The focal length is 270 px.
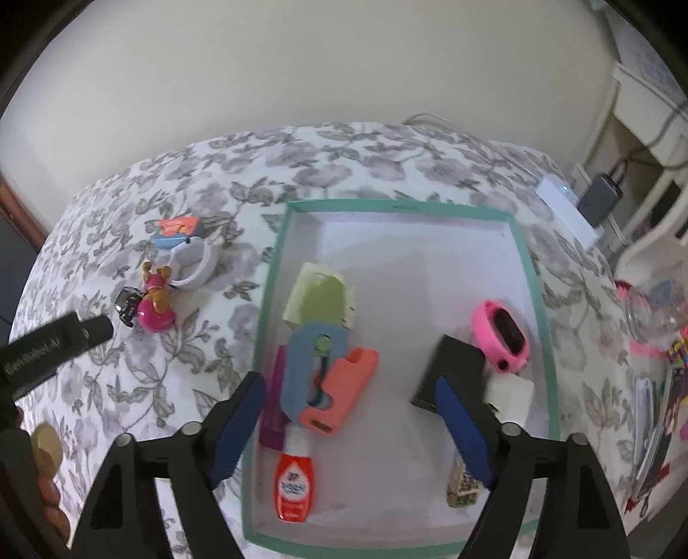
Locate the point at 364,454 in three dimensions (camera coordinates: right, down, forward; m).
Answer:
(0.011, 0.109, 0.168)

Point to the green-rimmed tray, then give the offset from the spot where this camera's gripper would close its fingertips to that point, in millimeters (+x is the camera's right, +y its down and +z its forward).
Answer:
(400,205), offset (48, -129, 110)

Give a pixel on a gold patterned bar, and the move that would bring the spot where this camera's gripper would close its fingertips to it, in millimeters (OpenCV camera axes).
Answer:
[462, 490], offset (75, 90, 3)

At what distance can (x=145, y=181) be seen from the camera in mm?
357

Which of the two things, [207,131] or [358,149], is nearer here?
[358,149]

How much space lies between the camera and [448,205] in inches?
9.19

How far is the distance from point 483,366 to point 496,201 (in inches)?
8.64

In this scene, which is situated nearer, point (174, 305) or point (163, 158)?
point (174, 305)

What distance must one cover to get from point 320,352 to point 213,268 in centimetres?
15.7

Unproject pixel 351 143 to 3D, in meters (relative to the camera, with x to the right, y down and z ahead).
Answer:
(0.004, -0.229, 0.332)

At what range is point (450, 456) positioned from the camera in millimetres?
163

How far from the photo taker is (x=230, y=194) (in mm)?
299

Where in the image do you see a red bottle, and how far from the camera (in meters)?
(295, 486), 0.142 meters

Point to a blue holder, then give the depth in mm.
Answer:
(316, 370), 166 mm

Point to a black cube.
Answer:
(452, 370)

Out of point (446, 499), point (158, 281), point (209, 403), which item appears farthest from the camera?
point (158, 281)

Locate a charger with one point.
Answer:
(568,202)

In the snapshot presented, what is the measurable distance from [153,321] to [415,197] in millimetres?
301

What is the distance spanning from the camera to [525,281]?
20.8 cm

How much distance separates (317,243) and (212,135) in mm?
404

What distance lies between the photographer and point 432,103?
1.109ft

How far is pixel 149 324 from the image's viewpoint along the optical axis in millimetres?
195

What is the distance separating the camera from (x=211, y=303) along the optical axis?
0.760 ft
